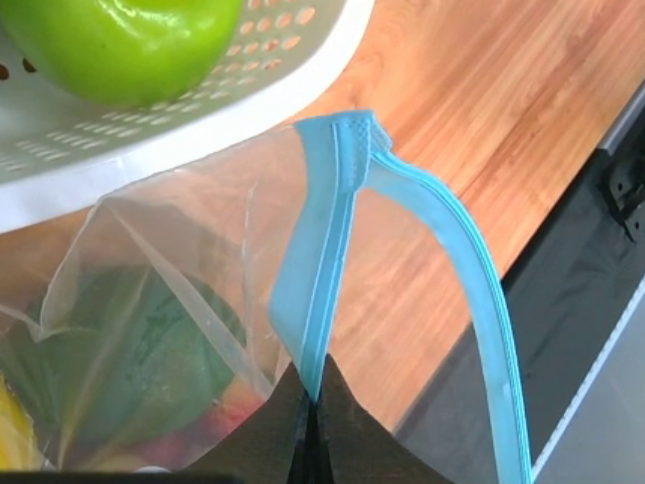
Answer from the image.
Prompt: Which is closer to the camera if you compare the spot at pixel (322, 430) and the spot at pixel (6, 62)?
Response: spot at pixel (322, 430)

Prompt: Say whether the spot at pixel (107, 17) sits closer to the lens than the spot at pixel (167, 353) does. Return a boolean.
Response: true

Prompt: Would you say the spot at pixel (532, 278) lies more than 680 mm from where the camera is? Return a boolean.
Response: false

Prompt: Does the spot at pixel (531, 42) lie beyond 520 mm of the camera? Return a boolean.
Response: false

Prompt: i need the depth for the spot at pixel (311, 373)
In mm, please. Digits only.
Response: 116

